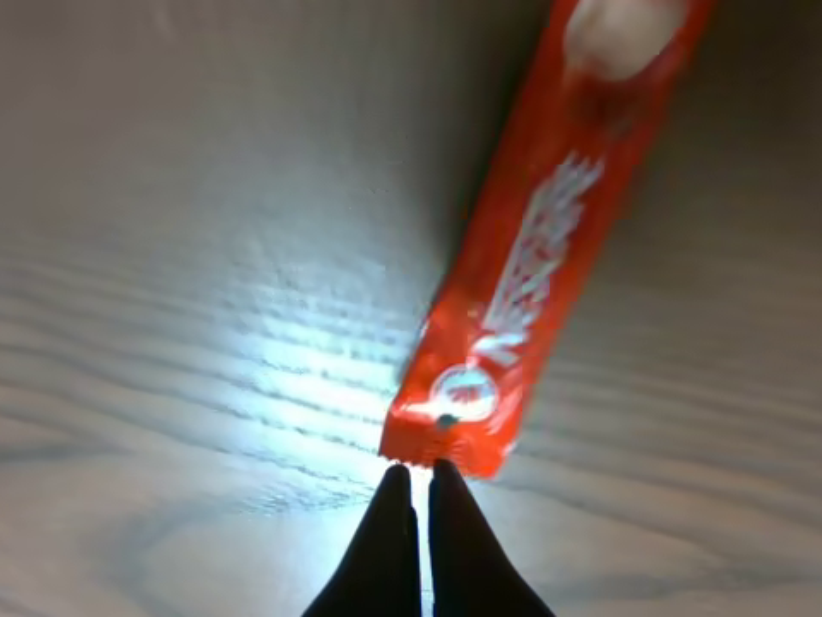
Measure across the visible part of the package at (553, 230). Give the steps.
Actual size: about 2.9 cm
Edges: (479, 197), (598, 251)
Apparent size = sqrt((598 - 479)^2 + (251 - 197)^2) = 131 px
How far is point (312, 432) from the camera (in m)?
0.149
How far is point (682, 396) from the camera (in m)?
0.136
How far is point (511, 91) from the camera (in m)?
0.120
